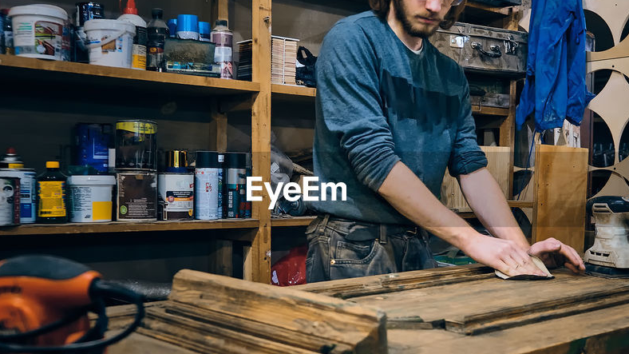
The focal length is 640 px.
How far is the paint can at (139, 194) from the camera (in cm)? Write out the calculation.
Edges: (136, 170), (136, 219)
Actual span ~ 16.4 cm
Apparent span = 219 - 170 = 49 px
Distance from the camera = focal length * actual span / apparent span = 640 * 16.4 / 49 = 214.2 cm
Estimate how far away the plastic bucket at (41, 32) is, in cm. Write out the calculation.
Edges: (8, 17), (68, 17)
Actual span ~ 18.1 cm
Apparent span = 68 - 8 = 60 px
Distance from the camera = focal length * actual span / apparent span = 640 * 18.1 / 60 = 193.1 cm
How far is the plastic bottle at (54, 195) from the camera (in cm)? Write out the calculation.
Edges: (52, 160), (53, 223)
Actual span ~ 19.0 cm
Apparent span = sqrt((53 - 52)**2 + (223 - 160)**2) = 63 px
Distance from the camera = focal length * actual span / apparent span = 640 * 19.0 / 63 = 193.0 cm
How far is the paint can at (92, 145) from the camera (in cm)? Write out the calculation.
Edges: (98, 123), (98, 172)
Actual span ~ 17.0 cm
Apparent span = 172 - 123 = 49 px
Distance from the camera = focal length * actual span / apparent span = 640 * 17.0 / 49 = 222.0 cm
